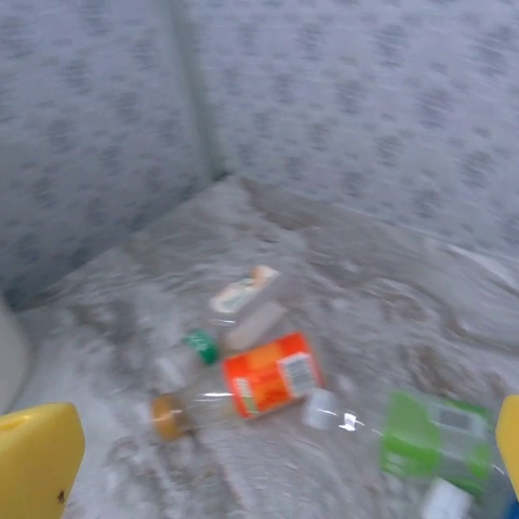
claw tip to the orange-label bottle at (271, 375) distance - 27 cm
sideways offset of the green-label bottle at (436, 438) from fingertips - right 11 cm
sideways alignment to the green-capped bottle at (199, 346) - left 8 cm
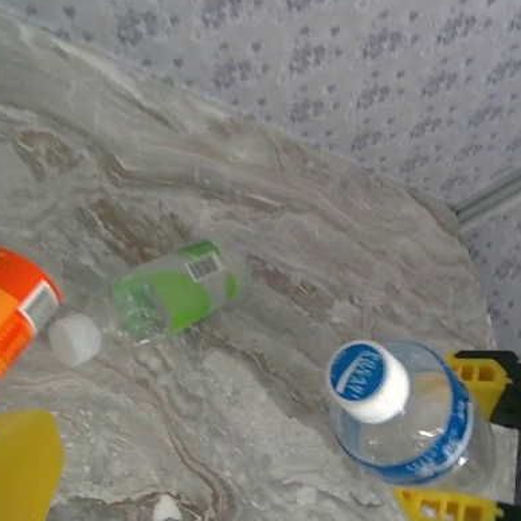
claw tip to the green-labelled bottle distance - 31 cm
